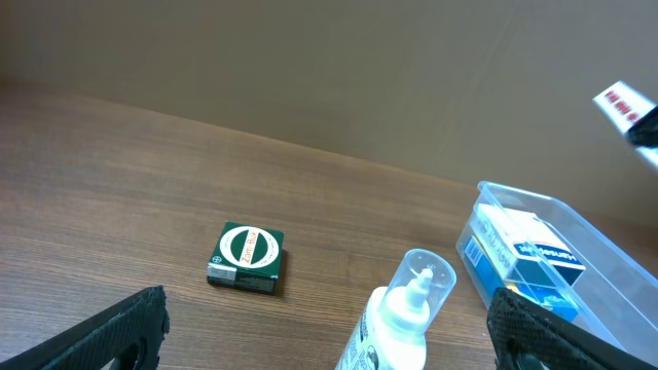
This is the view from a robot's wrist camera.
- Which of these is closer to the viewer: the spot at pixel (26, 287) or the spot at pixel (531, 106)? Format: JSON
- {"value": "spot at pixel (26, 287)"}
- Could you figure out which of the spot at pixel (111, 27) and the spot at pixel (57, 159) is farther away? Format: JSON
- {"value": "spot at pixel (111, 27)"}
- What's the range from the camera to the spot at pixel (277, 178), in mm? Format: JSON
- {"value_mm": 495}
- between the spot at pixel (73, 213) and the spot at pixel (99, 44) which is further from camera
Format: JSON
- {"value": "spot at pixel (99, 44)"}
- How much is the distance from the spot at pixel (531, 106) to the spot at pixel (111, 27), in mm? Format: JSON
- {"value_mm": 705}
